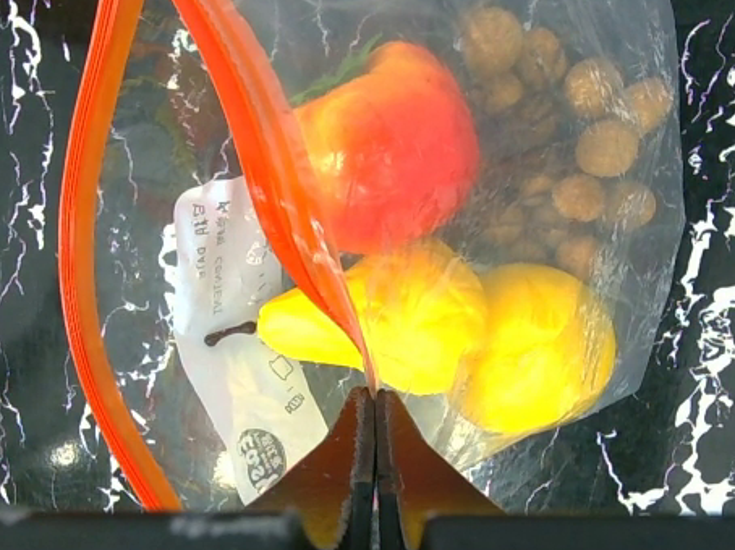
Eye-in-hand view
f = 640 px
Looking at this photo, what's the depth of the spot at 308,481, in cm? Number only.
9.0
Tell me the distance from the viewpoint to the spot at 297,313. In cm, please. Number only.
25.4
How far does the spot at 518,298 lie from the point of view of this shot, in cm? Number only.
25.7
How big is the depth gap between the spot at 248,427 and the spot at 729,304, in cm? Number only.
5.3
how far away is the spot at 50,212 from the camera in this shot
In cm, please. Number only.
38.9
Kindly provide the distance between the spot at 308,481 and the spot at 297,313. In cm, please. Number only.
16.6
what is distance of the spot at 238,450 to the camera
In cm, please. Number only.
38.6
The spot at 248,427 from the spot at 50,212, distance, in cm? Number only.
17.7
